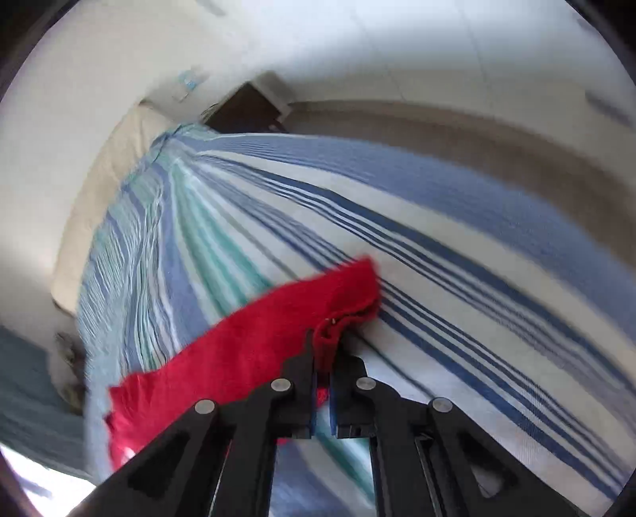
**Give me the range from the camera to the dark nightstand at 247,107. (Unit: cm) Format: JSON**
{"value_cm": 112}

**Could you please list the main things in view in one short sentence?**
In view are a black gripper, a red cloth, a bed with striped bedding, a beige pillow or headboard, a dark piece of furniture, and pale walls.

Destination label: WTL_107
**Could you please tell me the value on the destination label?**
WTL_107

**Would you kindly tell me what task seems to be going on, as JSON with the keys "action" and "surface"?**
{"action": "gripping a piece of cloth, perhaps to pick it up or move it", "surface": "bed"}

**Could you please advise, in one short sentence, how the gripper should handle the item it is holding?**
Keep a firm pinch on the bunched fabric and lift it slowly so it doesn't slip or drag the bedding along.

**Straight-line distance, the spot at 286,318 to point 222,242? (Unit: cm) Format: JSON**
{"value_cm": 12}

